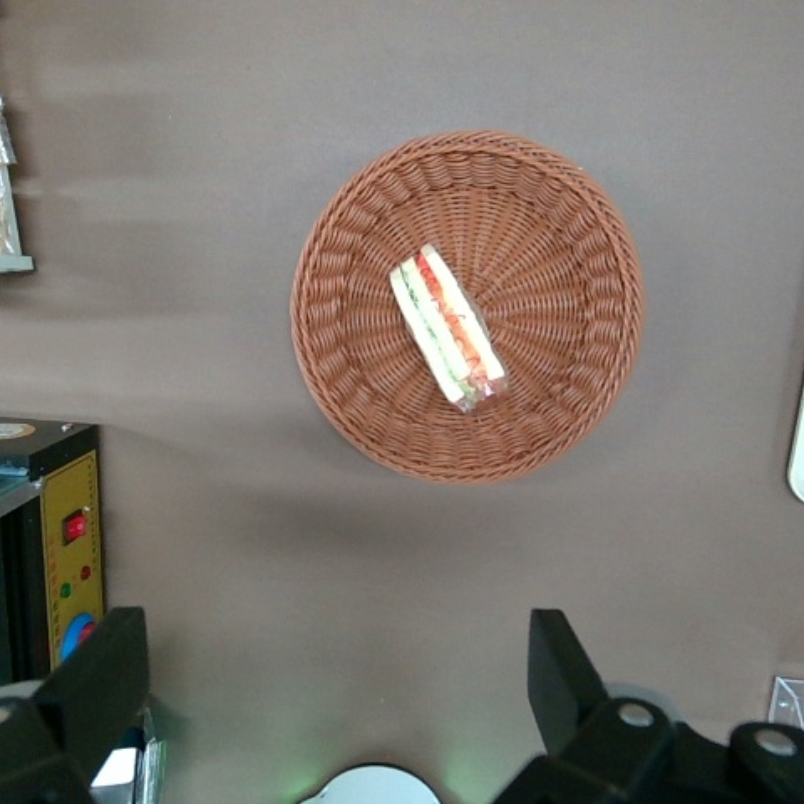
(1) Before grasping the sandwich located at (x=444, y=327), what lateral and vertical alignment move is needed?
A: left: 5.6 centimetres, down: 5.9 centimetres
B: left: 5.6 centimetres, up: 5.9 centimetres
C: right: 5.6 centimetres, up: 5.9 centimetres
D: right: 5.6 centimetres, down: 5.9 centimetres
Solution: C
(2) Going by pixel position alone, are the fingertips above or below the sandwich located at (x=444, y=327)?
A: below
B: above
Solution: A
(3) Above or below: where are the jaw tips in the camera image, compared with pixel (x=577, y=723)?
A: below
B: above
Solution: B
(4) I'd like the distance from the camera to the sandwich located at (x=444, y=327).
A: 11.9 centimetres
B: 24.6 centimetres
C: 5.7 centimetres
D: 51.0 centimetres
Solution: D
